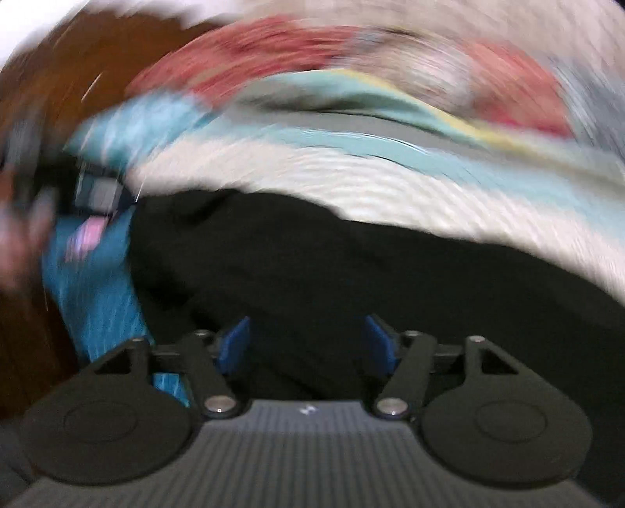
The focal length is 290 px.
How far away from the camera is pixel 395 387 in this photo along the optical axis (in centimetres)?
6.3

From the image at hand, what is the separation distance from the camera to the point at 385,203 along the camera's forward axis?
364 mm

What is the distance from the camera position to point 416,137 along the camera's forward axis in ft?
1.742

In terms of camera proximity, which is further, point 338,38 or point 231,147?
point 338,38

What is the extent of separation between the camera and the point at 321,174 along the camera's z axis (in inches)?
17.39

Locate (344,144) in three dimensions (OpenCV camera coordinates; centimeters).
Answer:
(8.0, -20.7, 53.7)

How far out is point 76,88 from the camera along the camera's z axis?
675 mm

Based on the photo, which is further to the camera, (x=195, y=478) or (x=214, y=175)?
(x=214, y=175)

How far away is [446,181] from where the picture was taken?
1.301ft

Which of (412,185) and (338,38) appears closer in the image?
(412,185)

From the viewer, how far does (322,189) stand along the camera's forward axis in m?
0.404

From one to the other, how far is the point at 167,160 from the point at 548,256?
759 mm

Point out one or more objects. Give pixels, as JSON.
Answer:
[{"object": "pants", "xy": [313, 266]}]

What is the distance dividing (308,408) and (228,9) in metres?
1.717

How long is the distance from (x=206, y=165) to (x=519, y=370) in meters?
0.593

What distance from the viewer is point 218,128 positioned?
2.568ft

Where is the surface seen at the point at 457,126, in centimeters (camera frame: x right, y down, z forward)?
(33.0, -26.8, 52.2)

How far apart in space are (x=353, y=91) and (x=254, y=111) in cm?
31.2
